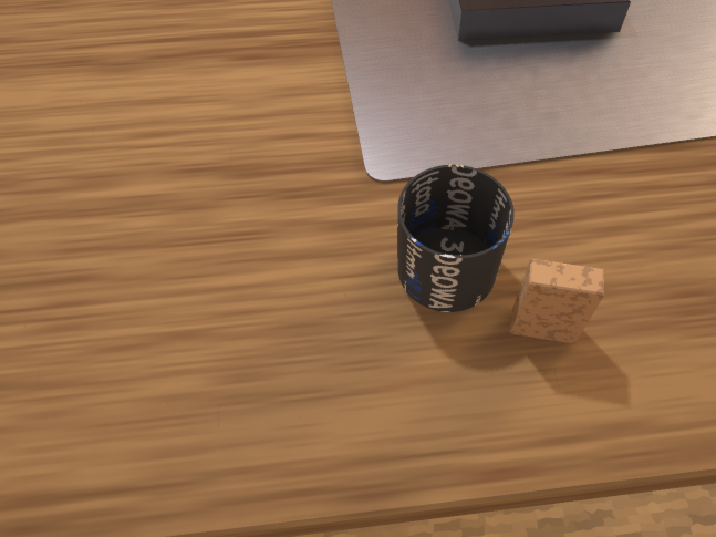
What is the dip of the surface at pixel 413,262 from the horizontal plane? 89 deg.
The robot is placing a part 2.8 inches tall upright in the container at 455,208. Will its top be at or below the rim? No.
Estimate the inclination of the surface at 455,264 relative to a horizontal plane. 90 deg.
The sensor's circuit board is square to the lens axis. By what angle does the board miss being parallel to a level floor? 31 deg.
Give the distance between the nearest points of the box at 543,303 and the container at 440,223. 0.6 inches.
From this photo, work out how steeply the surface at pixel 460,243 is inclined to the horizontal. 0 deg.
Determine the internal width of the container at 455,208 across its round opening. 2.0 inches.
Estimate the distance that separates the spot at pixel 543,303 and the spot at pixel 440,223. 3.2 inches.
